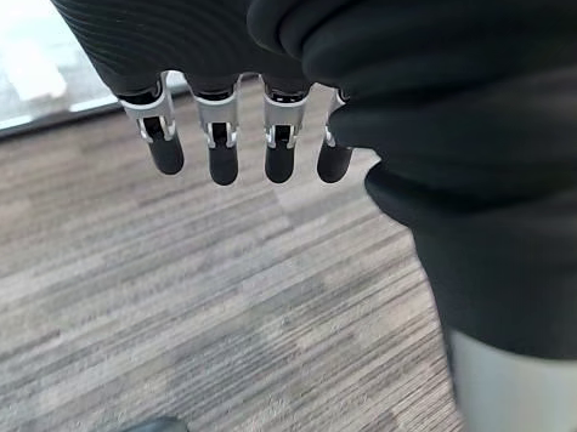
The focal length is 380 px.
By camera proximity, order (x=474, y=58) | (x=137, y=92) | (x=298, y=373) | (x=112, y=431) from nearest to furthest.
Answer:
(x=474, y=58) → (x=137, y=92) → (x=112, y=431) → (x=298, y=373)

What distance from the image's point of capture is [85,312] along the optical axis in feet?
1.655

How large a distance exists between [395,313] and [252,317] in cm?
24.3

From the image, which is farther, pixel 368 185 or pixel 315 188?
pixel 315 188

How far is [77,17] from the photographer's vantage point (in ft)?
0.269

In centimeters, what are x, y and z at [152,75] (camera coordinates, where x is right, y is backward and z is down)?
(-3.8, -10.6, -3.9)

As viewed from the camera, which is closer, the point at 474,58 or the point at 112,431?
the point at 474,58

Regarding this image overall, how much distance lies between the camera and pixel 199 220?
23.74 inches

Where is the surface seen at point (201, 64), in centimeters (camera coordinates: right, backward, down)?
(-2.2, -9.7, -3.7)

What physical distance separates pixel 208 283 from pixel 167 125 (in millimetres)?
439

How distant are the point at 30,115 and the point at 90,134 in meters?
0.080

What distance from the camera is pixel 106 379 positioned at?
0.481 meters

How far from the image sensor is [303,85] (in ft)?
0.455

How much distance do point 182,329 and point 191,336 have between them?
1.6 centimetres

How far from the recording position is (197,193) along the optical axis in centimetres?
61.9

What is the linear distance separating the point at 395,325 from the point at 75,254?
50.4cm

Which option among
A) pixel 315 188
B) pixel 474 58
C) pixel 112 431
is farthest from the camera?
pixel 315 188

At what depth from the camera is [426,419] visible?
580 mm

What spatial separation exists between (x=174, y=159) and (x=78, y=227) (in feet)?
1.470

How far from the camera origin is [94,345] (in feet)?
1.614

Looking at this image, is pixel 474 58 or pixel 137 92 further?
pixel 137 92

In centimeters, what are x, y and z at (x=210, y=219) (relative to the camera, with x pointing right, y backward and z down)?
(-12.6, -60.8, 0.5)

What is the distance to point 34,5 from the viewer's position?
603 mm
